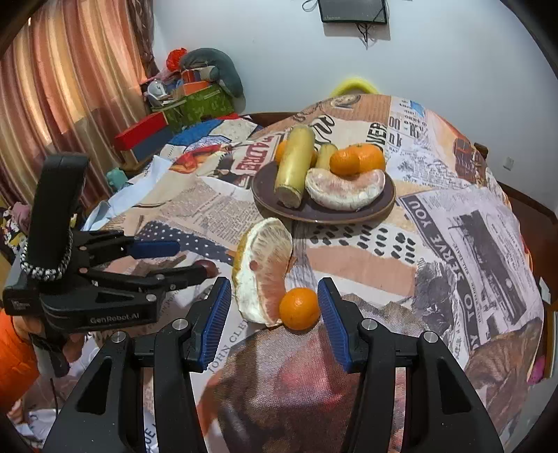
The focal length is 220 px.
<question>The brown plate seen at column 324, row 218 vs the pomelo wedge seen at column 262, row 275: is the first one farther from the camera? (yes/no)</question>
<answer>Yes</answer>
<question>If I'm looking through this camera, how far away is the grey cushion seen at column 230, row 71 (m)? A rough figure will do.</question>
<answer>1.27</answer>
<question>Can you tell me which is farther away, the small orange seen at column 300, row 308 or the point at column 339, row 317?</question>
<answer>small orange seen at column 300, row 308</answer>
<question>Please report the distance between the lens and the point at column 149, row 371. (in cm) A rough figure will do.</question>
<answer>14</answer>
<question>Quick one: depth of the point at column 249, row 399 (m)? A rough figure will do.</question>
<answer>0.12</answer>
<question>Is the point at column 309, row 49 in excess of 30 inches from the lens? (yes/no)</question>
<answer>Yes</answer>
